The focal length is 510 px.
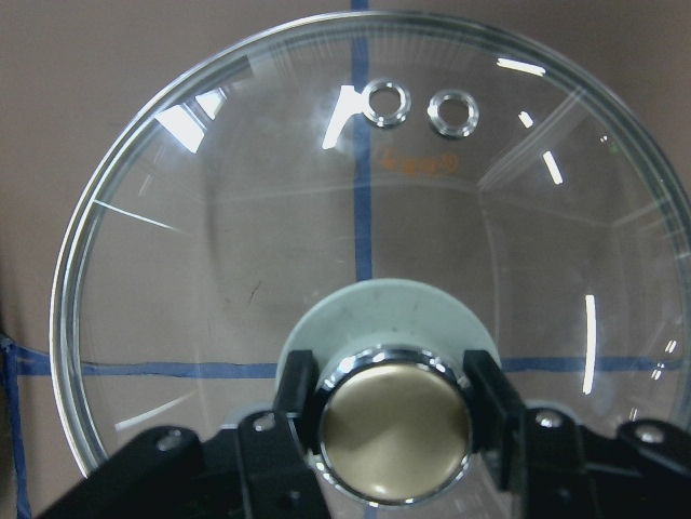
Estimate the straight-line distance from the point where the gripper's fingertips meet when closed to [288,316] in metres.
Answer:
0.169

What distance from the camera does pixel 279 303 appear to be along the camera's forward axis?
31.8cm

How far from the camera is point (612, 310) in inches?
12.39

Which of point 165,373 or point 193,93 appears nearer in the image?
point 193,93

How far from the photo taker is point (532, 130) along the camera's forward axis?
29.3 cm

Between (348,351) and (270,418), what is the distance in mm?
32

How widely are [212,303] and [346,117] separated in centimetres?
14.1

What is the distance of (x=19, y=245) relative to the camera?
1.033 ft

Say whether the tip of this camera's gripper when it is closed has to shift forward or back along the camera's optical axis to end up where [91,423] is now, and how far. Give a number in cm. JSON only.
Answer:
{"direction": "forward", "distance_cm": 4.1}

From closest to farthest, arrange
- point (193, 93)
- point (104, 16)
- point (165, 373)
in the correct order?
point (193, 93)
point (104, 16)
point (165, 373)

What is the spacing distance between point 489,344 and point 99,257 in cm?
25.7

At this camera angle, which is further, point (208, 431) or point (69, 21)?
point (208, 431)

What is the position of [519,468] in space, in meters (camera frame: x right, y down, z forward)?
(0.030, 0.038, 0.090)

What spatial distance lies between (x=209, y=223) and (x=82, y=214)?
0.401 feet

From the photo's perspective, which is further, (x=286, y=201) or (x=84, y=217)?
(x=286, y=201)

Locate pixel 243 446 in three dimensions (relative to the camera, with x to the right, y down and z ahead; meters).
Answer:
(-0.022, 0.038, 0.101)

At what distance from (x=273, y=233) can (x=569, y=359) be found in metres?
0.203

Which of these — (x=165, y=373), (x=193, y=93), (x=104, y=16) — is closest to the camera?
(x=193, y=93)

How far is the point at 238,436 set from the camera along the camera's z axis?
0.105 metres

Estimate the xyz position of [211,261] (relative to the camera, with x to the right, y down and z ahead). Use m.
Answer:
(-0.089, 0.002, 0.314)

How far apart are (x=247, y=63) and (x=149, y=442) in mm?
137

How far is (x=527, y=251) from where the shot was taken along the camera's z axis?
0.309 meters

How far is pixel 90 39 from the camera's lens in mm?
293

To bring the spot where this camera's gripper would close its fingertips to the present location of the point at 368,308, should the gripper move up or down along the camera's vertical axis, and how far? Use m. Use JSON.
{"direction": "up", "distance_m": 0.024}

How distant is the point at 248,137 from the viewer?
29.7 cm

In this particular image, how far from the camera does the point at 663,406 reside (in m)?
0.324

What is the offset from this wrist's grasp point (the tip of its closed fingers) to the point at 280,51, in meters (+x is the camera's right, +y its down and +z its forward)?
(-0.039, -0.115, 0.027)
